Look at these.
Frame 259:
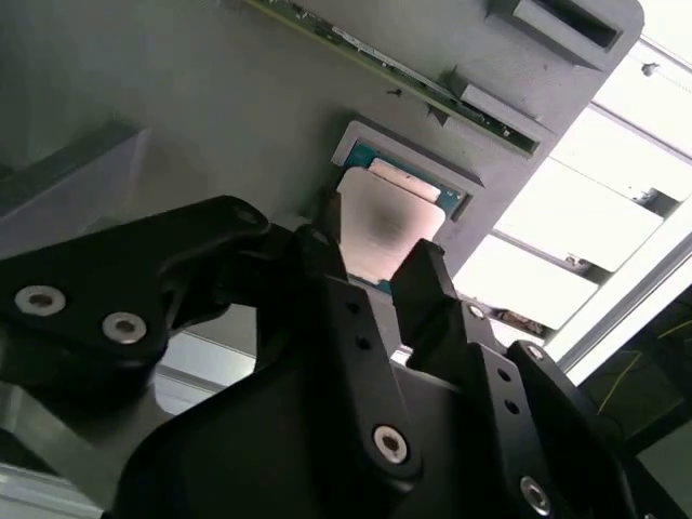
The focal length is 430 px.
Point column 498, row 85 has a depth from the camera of 0.152m.
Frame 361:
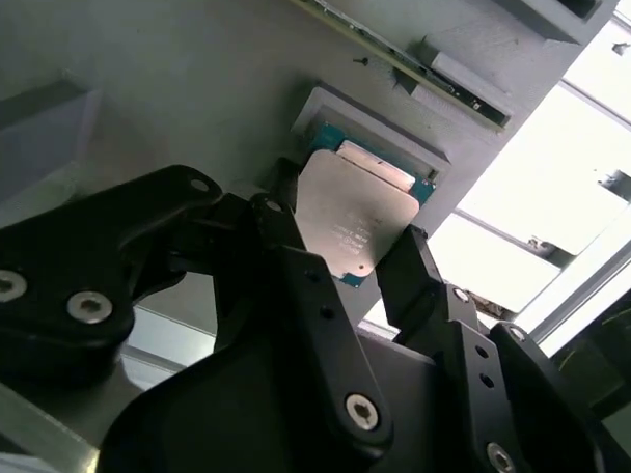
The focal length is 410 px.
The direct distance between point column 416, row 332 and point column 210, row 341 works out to 0.138m.
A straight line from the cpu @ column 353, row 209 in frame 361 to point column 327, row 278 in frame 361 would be 0.057m long.
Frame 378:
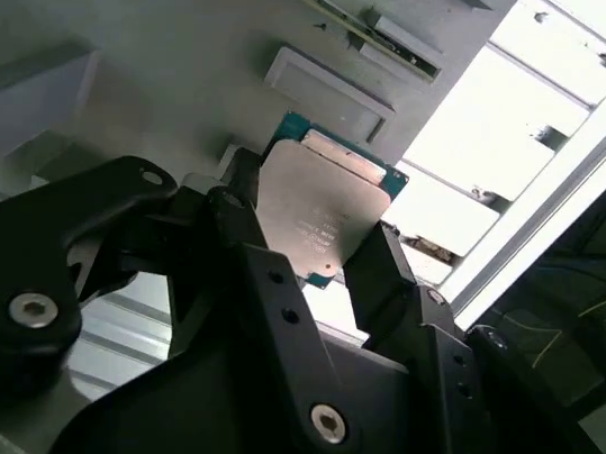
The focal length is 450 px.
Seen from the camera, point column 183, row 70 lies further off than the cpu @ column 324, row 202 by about 0.048m.
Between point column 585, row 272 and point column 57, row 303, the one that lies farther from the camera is point column 585, row 272.
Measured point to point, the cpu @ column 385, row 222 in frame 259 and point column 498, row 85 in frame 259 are 0.063m apart.
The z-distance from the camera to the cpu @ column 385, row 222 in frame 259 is 0.165m.
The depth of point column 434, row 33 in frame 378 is 0.187m.
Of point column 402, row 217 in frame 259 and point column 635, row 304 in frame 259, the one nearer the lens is point column 402, row 217 in frame 259.
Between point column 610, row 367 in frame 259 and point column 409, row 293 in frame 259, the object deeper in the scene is point column 610, row 367 in frame 259.
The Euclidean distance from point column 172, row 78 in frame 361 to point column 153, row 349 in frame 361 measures 0.149m.
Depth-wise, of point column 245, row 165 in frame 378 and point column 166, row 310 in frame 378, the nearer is point column 245, row 165 in frame 378.
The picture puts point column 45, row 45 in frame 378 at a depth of 0.187m.
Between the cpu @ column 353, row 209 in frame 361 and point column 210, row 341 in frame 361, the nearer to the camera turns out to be the cpu @ column 353, row 209 in frame 361.
